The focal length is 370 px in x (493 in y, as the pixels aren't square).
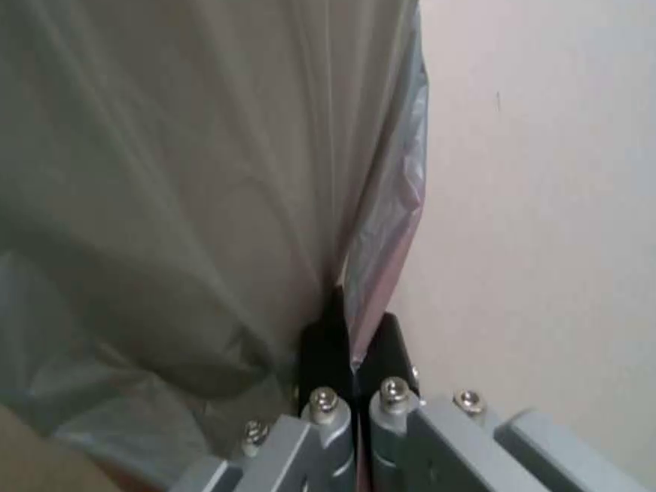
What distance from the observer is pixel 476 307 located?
60.4 cm

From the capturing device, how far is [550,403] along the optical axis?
1.901 ft

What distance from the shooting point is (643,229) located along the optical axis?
0.495 metres

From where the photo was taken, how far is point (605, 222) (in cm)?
51.2

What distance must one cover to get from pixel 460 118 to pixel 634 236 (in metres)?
0.264

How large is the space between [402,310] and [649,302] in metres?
0.348

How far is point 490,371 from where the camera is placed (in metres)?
0.611

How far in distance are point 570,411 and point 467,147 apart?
1.144 ft

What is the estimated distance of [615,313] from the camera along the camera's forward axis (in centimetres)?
52.3

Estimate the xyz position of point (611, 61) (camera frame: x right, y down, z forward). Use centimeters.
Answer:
(37.2, -18.2, 48.3)

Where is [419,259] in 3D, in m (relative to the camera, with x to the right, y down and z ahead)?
(0.156, 0.018, 0.631)

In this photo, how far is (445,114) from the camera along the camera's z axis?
578 mm

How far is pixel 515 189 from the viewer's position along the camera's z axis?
0.553 m

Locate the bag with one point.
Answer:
[189,166]

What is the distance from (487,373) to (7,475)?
691mm
